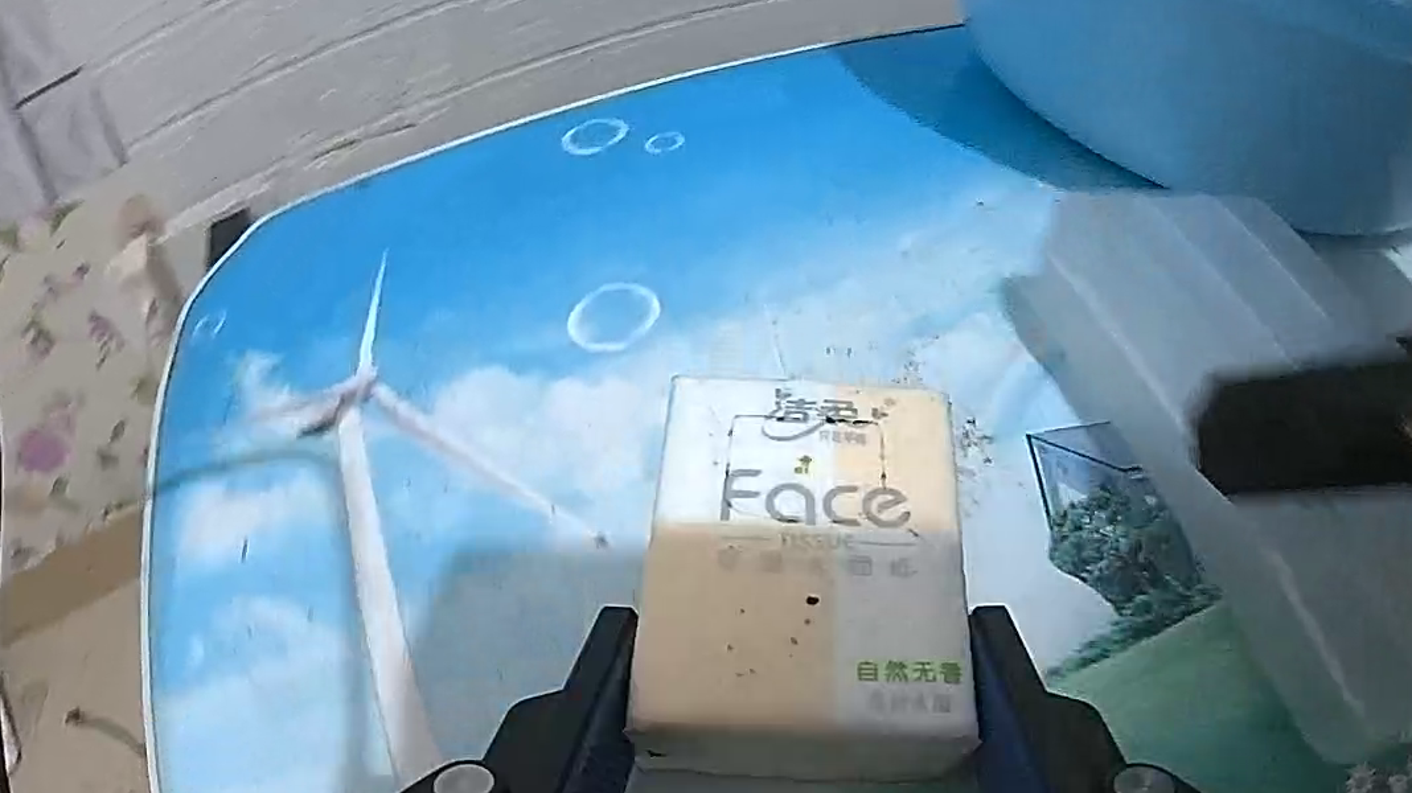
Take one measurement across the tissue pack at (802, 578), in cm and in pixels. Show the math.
Physical size ≈ 4.5 cm
Endpoints: (642, 572), (966, 585)
Apparent size = √((966 − 642)² + (585 − 572)²) = 324 px
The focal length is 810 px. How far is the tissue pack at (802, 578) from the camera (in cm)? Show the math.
Distance = focal length × physical size / apparent size = 810 × 4.5 / 324 = 11.2 cm
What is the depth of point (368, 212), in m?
0.210
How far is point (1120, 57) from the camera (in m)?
0.168
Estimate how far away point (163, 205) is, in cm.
48.0
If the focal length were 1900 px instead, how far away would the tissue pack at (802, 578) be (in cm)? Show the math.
Distance = focal length × physical size / apparent size = 1900 × 4.5 / 324 = 26.4 cm
